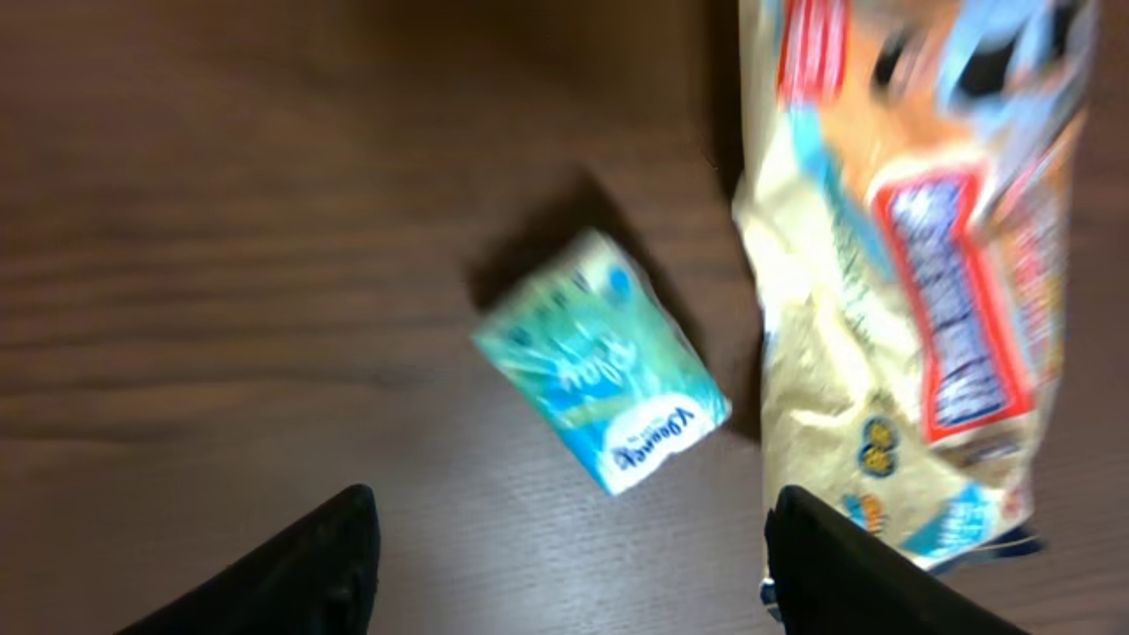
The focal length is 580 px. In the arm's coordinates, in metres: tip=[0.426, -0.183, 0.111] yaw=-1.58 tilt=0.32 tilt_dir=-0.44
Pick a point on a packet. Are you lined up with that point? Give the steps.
Packet: pixel (583, 341)
Where the gripper would land: (529, 385)
Offset right in the image: about 0.015 m
Offset up in the image: about 0.014 m
Image right, in the arm's axes = (cos(yaw), sin(yaw)) = (cos(-1.58), sin(-1.58)) = (-0.009, -1.000)
Image up, in the arm's axes = (-sin(yaw), cos(yaw)) = (1.000, -0.009)
Move = offset right * image right + offset up * image up = 0.015 * (-0.009, -1.000) + 0.014 * (1.000, -0.009) = (0.014, -0.015) m
New position = tip + move = (0.426, -0.183) + (0.014, -0.015) = (0.440, -0.198) m
Length of the move = sqrt(0.014^2 + (-0.015)^2) = 0.021 m
Lined up (within 0.02 m)? 0.021 >= 0.02, so no
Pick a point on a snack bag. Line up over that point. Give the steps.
Snack bag: pixel (911, 96)
Where the gripper would land: (529, 385)
Offset right in the image: about 0.103 m
Offset up in the image: about 0.084 m
Image right, in the arm's axes = (cos(yaw), sin(yaw)) = (cos(-1.58), sin(-1.58)) = (-0.009, -1.000)
Image up, in the arm's axes = (-sin(yaw), cos(yaw)) = (1.000, -0.009)
Move = offset right * image right + offset up * image up = 0.103 * (-0.009, -1.000) + 0.084 * (1.000, -0.009) = (0.083, -0.104) m
New position = tip + move = (0.426, -0.183) + (0.083, -0.104) = (0.509, -0.287) m
Length of the move = sqrt(0.083^2 + (-0.104)^2) = 0.133 m
Lined up before the move (within 0.02 m)? 0.133 >= 0.02, so no
